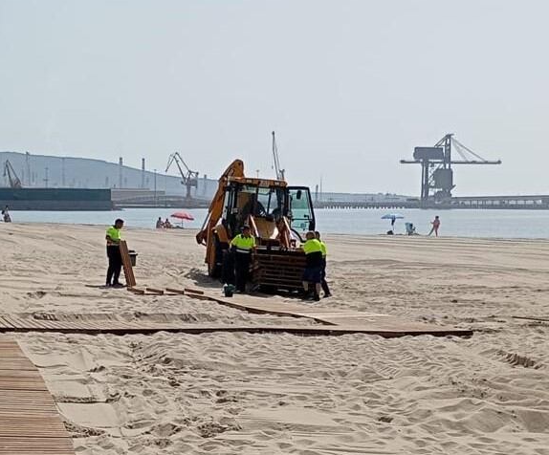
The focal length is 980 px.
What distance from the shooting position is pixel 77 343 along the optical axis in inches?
472

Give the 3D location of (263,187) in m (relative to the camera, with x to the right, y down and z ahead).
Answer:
(-0.25, -0.87, 21.52)

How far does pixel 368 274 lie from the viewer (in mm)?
28590

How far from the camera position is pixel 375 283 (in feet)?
82.5

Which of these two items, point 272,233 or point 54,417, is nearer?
point 54,417

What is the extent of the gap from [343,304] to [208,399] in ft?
33.0

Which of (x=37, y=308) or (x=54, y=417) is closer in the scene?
(x=54, y=417)

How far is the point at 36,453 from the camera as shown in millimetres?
6445

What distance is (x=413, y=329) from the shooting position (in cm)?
1389

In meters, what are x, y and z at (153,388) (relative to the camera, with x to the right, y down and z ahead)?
(-1.15, 1.53, 9.38)

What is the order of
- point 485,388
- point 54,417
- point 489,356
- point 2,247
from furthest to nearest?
point 2,247 > point 489,356 > point 485,388 > point 54,417

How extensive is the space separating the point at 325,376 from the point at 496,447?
309 cm

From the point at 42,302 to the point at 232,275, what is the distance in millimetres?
4487

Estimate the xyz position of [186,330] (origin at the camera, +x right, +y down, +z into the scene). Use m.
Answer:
(-1.20, 1.39, 13.35)

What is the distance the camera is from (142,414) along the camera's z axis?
824 cm

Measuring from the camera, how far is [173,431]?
7668 mm

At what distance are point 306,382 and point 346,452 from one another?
9.14 ft

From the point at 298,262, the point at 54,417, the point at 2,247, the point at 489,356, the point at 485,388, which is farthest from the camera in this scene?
the point at 2,247

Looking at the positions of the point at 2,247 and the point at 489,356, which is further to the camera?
the point at 2,247

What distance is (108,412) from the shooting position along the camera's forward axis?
8228 millimetres

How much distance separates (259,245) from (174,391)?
10269mm

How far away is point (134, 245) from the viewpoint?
4690 centimetres

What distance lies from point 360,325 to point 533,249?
37.1 m
